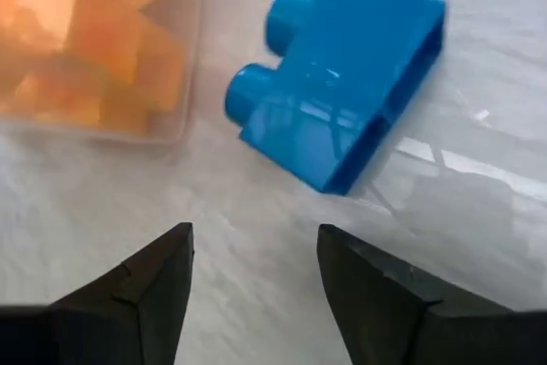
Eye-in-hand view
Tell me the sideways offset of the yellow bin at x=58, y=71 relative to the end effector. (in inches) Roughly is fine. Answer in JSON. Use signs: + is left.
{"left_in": 3}
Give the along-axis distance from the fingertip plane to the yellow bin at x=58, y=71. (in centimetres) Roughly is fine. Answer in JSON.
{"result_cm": 4}
